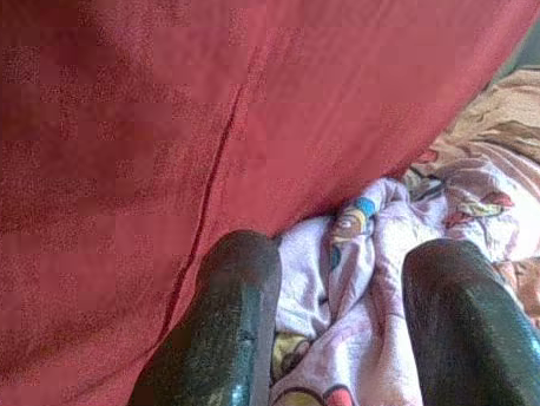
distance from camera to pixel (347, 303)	416 millimeters
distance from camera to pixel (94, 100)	113 millimeters
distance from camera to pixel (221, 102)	152 millimeters
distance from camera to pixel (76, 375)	207 millimeters
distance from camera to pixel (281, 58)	168 millimeters
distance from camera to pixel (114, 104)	118 millimeters
